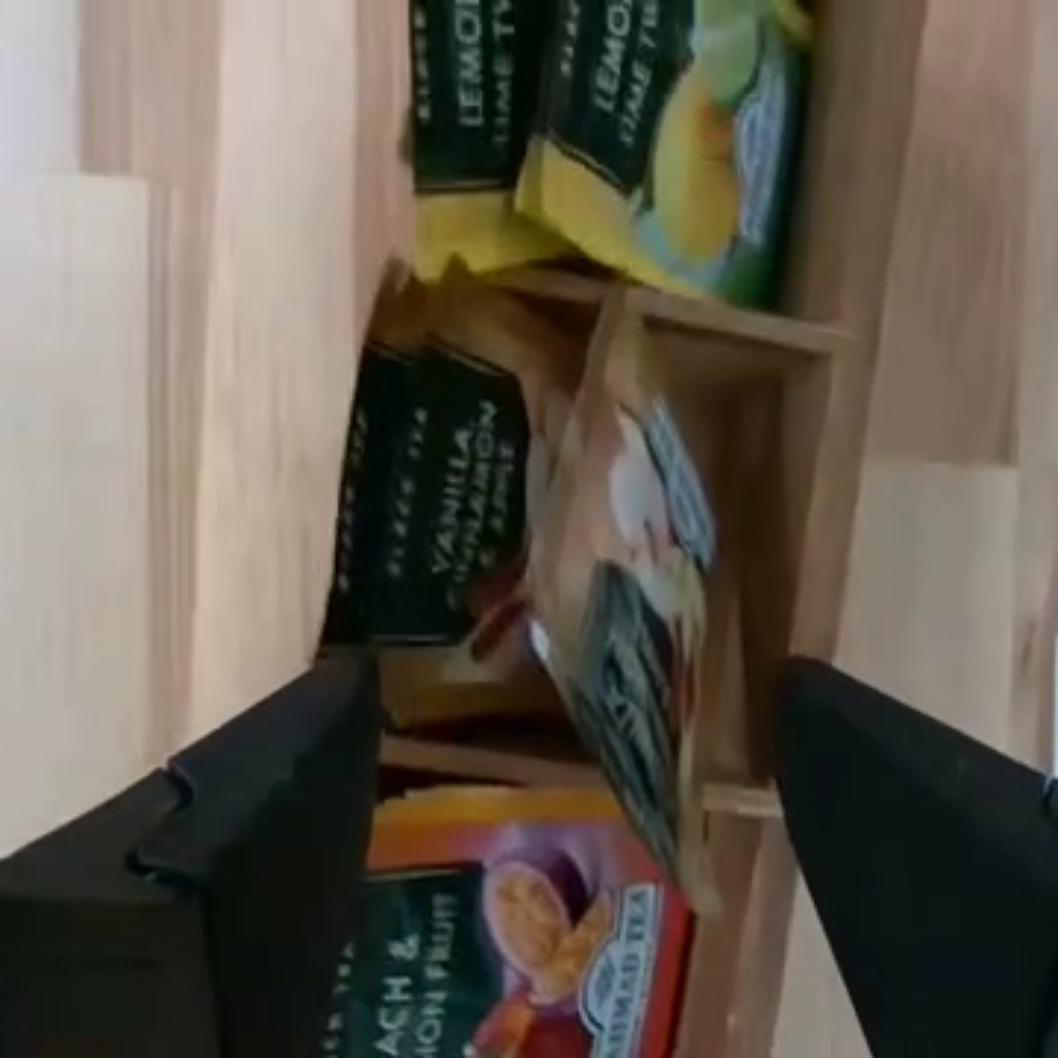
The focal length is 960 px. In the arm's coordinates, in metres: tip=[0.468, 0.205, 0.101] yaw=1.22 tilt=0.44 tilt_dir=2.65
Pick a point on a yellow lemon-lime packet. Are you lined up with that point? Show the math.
Yellow lemon-lime packet: pixel (459, 116)
Going straight down, the gripper lands at: (580, 693)
Offset right in the image ~ -0.016 m
Offset up in the image ~ 0.081 m
Image right, in the arm's axes = (cos(yaw), sin(yaw)) = (cos(1.22), sin(1.22)) = (0.344, 0.939)
Image up, in the arm's axes = (-sin(yaw), cos(yaw)) = (-0.939, 0.344)
Move = offset right * image right + offset up * image up = -0.016 * (0.344, 0.939) + 0.081 * (-0.939, 0.344) = (-0.082, 0.013) m
Goal = tip + move = (0.468, 0.205) + (-0.082, 0.013) = (0.386, 0.218) m
Distance to move = sqrt((-0.082)**2 + 0.013**2) = 0.083 m
Lined up (within 0.02 m)? 0.083 >= 0.02, so no
